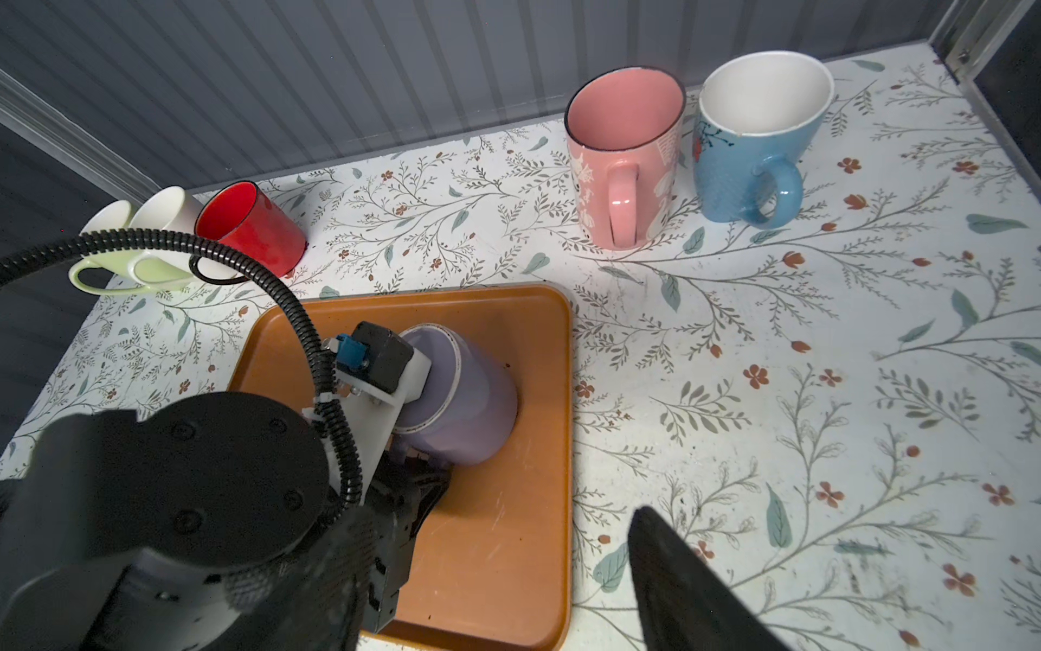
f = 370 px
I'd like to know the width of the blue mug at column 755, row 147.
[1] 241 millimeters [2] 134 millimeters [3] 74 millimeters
3
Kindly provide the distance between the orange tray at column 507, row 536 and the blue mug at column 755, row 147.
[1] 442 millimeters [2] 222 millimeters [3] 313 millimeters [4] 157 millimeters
3
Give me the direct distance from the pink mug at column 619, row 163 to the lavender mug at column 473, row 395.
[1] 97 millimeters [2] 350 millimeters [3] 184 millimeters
3
